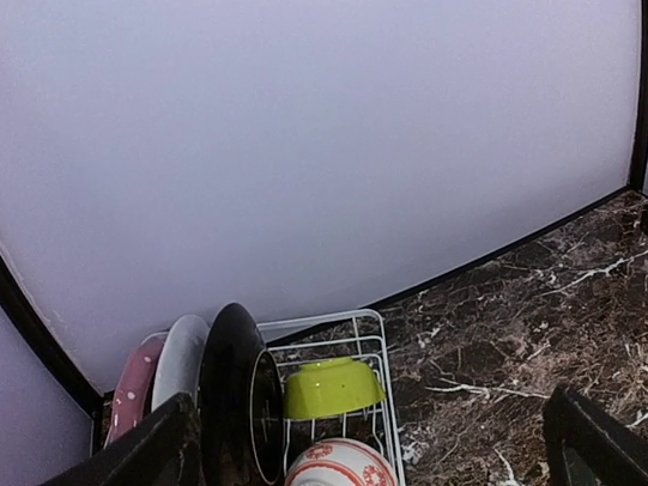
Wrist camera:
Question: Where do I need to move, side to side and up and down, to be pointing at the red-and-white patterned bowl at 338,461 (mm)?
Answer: 25 mm to the left; 239 mm down.

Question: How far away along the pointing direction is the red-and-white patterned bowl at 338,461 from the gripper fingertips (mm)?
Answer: About 123 mm.

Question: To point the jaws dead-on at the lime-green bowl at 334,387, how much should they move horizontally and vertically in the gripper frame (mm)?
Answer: 32 mm to the left; 226 mm down.

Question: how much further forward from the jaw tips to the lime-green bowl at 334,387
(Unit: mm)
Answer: About 200 mm.

